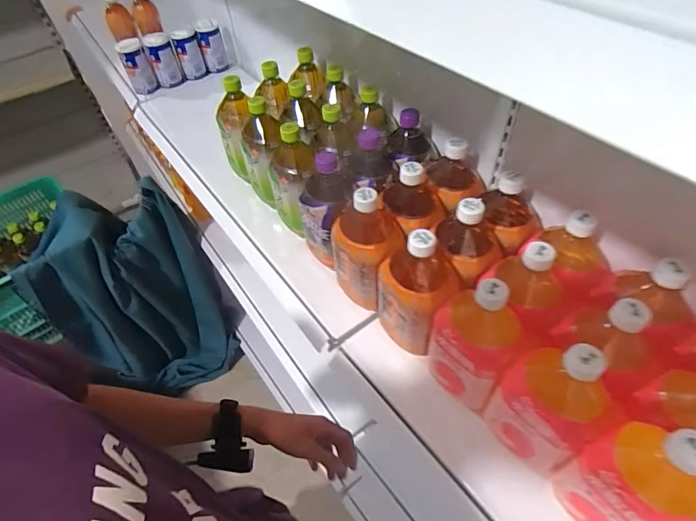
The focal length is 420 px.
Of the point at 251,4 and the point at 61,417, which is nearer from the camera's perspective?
the point at 61,417

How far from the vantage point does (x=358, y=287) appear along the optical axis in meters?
0.606

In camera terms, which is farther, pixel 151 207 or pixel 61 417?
pixel 151 207

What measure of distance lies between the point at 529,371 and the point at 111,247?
121.7 centimetres

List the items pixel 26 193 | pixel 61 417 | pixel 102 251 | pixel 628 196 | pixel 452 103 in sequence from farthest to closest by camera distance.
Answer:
1. pixel 26 193
2. pixel 102 251
3. pixel 452 103
4. pixel 628 196
5. pixel 61 417

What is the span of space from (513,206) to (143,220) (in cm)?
114.5

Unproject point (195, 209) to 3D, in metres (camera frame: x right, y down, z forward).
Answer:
(-0.530, -0.177, 1.457)

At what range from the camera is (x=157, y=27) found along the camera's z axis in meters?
1.082

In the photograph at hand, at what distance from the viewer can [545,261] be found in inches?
17.74

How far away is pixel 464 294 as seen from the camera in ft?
1.628

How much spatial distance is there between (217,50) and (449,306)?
1.017 meters

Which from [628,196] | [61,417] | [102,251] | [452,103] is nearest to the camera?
[61,417]

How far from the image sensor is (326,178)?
592 mm

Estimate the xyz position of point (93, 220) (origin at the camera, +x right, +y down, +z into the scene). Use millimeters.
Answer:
(-740, -117, 1218)

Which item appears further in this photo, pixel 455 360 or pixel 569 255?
pixel 569 255

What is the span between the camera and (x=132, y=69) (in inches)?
41.72

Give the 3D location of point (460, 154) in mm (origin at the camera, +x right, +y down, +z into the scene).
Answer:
(156, -148, 583)

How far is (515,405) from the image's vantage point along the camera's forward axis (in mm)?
438

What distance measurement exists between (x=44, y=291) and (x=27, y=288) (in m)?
0.044

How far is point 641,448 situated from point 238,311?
146.5cm

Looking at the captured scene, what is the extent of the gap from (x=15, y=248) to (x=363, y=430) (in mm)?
1202

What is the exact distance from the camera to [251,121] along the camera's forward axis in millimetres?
746

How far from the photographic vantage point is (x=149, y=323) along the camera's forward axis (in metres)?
1.459
